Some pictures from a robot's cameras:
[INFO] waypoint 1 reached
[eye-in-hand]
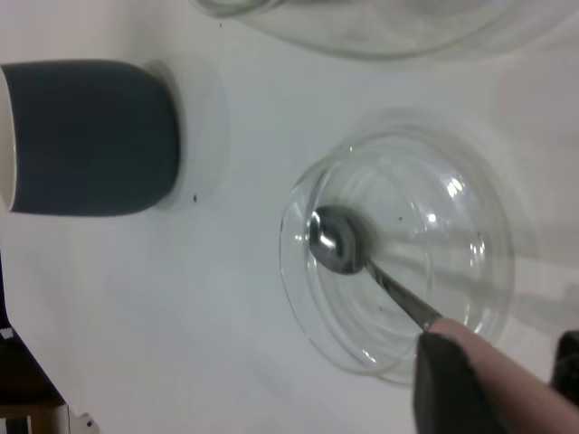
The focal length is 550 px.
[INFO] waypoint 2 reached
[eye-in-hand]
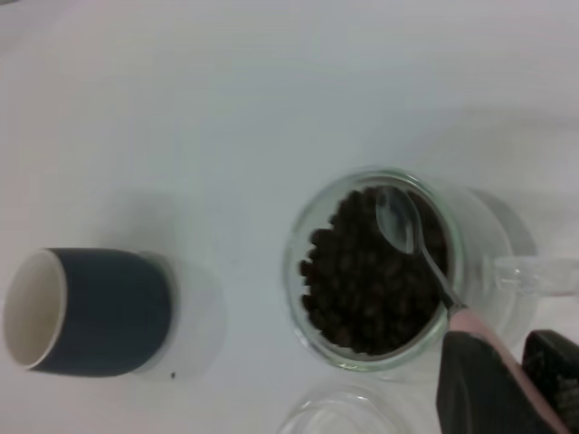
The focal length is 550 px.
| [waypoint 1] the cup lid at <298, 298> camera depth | 247 millimeters |
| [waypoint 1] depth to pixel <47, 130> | 275 millimeters |
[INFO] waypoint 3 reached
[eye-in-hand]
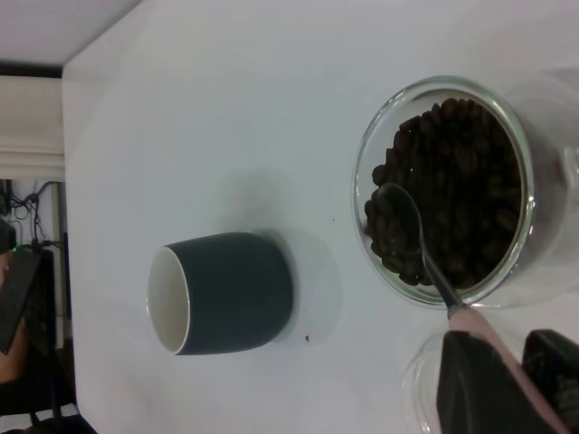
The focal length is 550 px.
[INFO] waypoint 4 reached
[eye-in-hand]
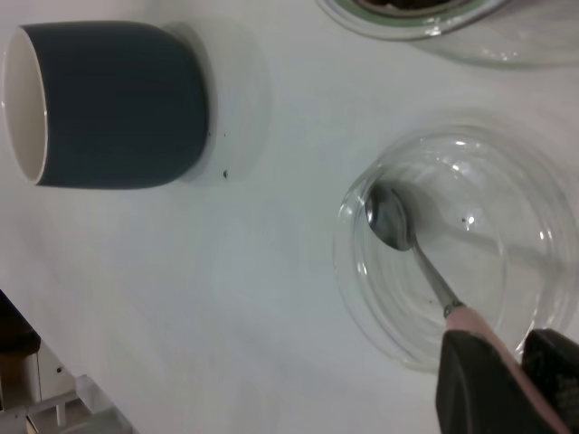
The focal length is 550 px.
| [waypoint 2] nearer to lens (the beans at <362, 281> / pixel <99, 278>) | the beans at <362, 281> |
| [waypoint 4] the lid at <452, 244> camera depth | 202 millimeters |
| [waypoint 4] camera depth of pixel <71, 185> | 292 millimeters |
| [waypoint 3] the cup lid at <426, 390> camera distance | 321 millimeters |
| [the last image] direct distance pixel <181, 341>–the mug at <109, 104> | 179 millimeters |
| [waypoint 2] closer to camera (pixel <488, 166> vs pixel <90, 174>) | pixel <488, 166> |
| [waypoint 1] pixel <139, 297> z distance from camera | 403 millimeters |
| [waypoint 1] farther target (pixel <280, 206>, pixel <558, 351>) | pixel <280, 206> |
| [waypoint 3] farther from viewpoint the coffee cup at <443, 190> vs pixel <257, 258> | pixel <257, 258> |
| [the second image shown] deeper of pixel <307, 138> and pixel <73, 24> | pixel <73, 24> |
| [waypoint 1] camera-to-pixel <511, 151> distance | 159 millimeters |
